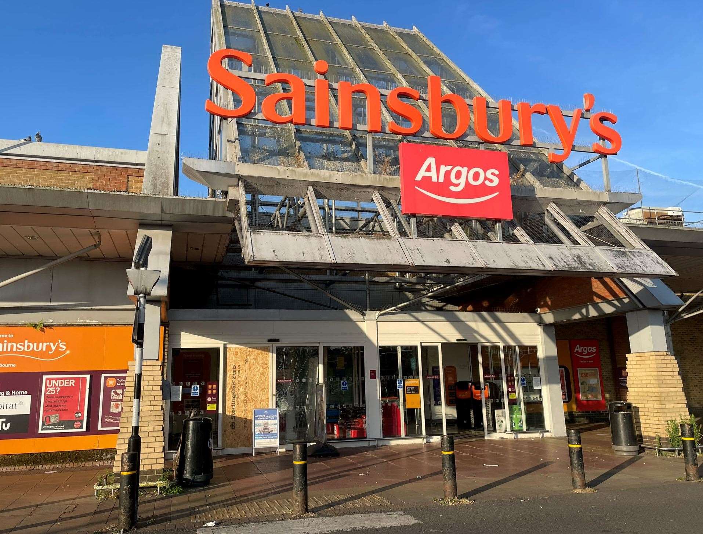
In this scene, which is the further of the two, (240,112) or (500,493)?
(240,112)

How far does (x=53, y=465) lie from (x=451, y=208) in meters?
10.4

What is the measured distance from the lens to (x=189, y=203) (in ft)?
35.3

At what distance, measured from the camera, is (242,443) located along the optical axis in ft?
43.4

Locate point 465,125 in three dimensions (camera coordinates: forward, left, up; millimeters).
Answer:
(12086, -2535, 3144)

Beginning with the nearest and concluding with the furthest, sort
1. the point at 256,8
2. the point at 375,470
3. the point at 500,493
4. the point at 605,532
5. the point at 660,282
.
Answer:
the point at 605,532
the point at 500,493
the point at 375,470
the point at 660,282
the point at 256,8

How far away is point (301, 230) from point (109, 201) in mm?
4649

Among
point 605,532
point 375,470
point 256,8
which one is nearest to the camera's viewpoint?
point 605,532

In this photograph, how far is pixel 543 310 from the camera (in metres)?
16.2

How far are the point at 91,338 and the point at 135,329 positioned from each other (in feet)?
19.5

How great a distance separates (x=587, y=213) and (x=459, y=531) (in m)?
9.01

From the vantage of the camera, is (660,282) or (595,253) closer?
(595,253)

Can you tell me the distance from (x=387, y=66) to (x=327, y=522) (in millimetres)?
13976

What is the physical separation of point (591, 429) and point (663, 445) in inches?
202

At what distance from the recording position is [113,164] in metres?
12.7

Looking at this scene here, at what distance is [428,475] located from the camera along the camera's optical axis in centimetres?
1009

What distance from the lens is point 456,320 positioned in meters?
15.7

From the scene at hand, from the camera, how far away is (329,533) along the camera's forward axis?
654 centimetres

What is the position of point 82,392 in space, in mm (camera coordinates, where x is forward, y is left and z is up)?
(12750, 6332, -2937)

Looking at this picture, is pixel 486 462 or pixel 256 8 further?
pixel 256 8

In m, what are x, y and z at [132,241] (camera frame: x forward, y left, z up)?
(12.34, 4.99, 0.57)

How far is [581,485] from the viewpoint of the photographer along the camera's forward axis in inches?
339

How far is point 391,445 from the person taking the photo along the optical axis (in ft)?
46.5
